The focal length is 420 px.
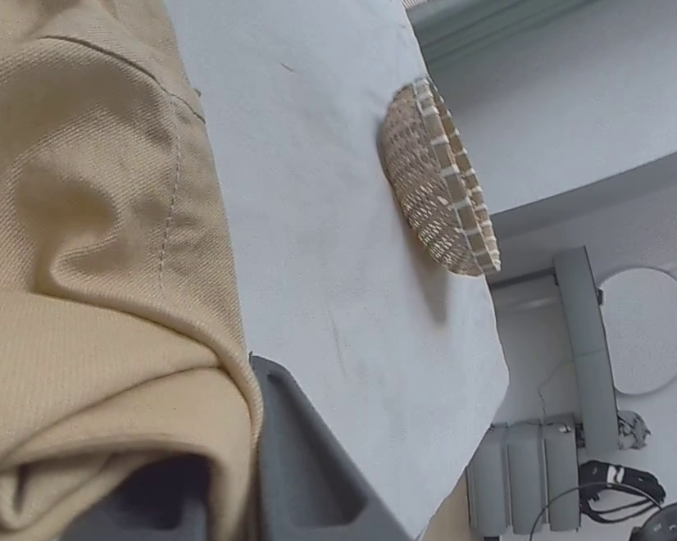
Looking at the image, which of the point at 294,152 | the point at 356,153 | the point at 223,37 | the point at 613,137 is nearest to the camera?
the point at 223,37

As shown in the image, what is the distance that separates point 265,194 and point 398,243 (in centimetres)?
23.6

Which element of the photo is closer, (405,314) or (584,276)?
(405,314)

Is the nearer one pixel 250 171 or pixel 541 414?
pixel 250 171

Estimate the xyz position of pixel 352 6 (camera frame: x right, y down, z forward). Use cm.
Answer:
(4.0, -41.0, 59.5)

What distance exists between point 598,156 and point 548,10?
67.1 cm

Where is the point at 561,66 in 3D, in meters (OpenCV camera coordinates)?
(1.055, -0.829, 1.729)

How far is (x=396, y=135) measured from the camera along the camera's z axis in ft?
1.59

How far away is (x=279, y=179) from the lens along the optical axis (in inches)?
11.69

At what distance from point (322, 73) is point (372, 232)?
169mm

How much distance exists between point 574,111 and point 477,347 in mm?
1463

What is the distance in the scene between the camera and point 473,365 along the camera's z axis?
2.401 feet

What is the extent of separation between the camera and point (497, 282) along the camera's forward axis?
2.45m

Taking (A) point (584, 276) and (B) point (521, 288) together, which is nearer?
(A) point (584, 276)

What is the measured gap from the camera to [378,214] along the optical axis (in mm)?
446

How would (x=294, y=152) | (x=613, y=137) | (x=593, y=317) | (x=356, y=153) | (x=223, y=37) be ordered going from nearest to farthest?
(x=223, y=37) < (x=294, y=152) < (x=356, y=153) < (x=613, y=137) < (x=593, y=317)

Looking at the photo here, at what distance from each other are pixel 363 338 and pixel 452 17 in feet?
5.56

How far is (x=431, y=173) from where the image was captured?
462 mm

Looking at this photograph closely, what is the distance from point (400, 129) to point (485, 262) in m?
0.18

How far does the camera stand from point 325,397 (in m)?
0.30

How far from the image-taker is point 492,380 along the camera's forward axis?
0.88 meters

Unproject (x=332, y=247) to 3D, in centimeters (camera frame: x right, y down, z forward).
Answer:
(-0.5, -1.9, 34.9)

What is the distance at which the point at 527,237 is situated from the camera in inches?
92.65
